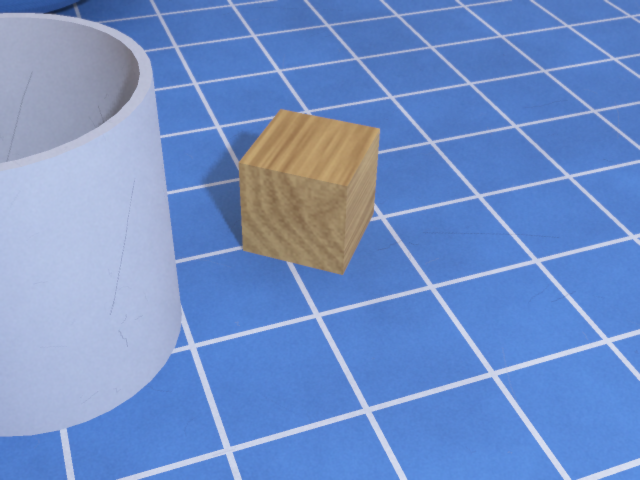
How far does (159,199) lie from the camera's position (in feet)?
0.681

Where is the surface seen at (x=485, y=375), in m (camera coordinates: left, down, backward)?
(-0.047, 0.038, -0.231)

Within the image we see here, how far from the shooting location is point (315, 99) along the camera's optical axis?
35.2cm

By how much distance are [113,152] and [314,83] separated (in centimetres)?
19.5

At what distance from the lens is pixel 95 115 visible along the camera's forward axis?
23.5cm

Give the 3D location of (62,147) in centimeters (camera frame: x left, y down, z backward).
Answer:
(5.4, -1.9, -17.1)

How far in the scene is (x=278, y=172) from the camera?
0.809 feet

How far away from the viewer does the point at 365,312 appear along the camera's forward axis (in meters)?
0.250

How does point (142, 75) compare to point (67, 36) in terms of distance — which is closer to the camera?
point (142, 75)

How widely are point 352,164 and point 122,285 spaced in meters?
0.084

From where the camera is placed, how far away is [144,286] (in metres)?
0.209

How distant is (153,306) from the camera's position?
0.216 metres

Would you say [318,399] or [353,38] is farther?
[353,38]

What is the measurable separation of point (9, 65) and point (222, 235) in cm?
8.7

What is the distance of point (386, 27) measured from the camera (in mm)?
411

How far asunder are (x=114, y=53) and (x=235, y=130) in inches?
4.62

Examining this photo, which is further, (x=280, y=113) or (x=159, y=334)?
(x=280, y=113)
